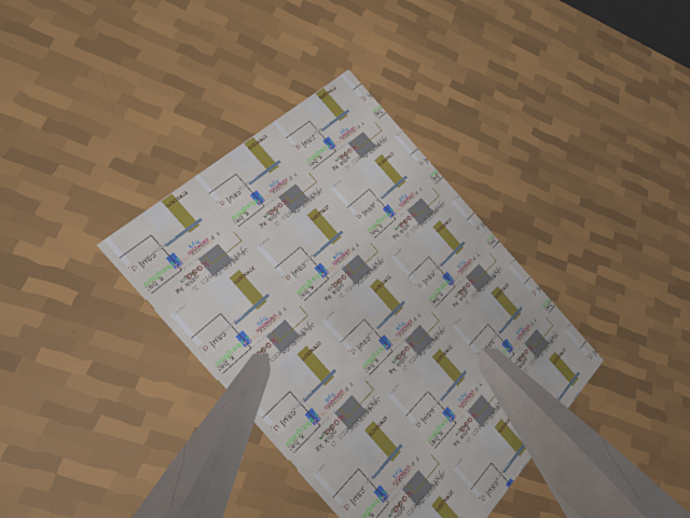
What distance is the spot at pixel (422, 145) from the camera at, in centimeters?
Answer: Approximately 22.0 cm
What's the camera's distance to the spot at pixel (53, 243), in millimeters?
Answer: Approximately 170 mm
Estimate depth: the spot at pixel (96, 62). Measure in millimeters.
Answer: Approximately 188 mm
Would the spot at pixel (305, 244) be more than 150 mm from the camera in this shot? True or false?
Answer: True
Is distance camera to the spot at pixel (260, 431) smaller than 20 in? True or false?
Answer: True
